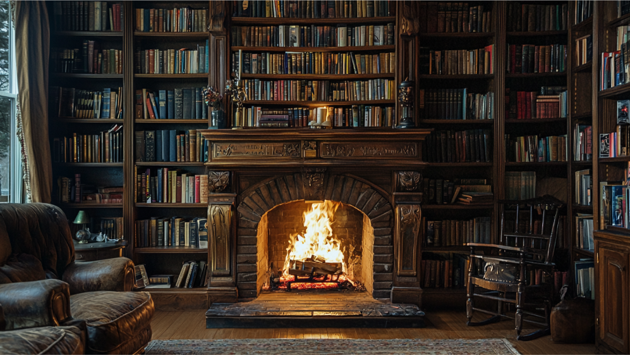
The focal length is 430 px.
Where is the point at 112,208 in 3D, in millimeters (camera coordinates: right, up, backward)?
(-1909, -292, -4060)

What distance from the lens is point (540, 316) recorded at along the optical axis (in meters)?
3.13

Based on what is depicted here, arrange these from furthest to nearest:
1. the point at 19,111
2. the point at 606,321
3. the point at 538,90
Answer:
the point at 538,90 → the point at 19,111 → the point at 606,321

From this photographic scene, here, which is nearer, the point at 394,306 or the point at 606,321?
the point at 606,321

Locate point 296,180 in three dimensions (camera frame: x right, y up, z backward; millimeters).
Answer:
(-152, -21, -3582)

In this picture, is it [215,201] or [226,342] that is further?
[215,201]

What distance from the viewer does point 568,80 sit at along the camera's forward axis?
3.69 m

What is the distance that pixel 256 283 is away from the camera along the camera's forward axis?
3604 mm

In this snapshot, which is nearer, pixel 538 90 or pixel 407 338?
pixel 407 338

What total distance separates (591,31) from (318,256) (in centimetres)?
305

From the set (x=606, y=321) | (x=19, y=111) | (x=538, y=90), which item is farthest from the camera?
(x=538, y=90)

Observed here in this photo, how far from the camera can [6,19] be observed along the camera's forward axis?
342 centimetres

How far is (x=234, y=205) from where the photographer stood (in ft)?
11.7

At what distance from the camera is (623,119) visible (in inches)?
111

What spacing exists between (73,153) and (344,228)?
8.38 ft

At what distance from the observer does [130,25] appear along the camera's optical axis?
12.3 ft

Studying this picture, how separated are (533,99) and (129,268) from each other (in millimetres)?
3524

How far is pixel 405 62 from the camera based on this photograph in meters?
3.66

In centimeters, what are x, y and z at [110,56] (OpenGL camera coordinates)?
(-183, 108, -384)

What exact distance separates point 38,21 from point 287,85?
81.4 inches

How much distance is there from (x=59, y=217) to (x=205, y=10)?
2.14m

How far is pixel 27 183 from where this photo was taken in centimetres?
339

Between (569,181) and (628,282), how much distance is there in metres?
1.27
